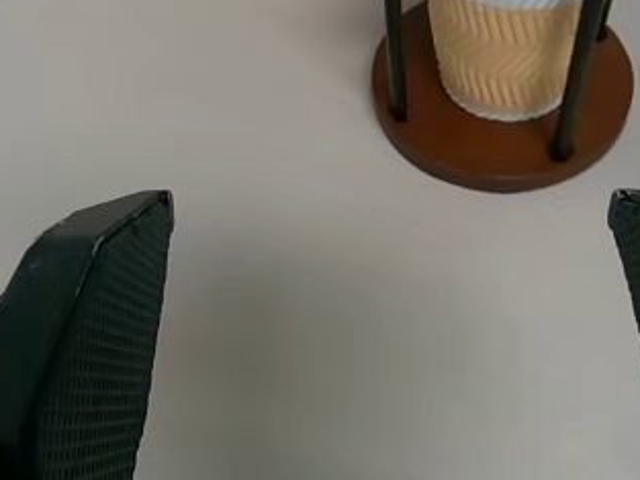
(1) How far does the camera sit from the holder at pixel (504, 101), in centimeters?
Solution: approx. 30.5 cm
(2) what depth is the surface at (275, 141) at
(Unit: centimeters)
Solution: approx. 33.6 cm
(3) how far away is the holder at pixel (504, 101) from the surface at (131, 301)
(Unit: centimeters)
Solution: approx. 24.4 cm
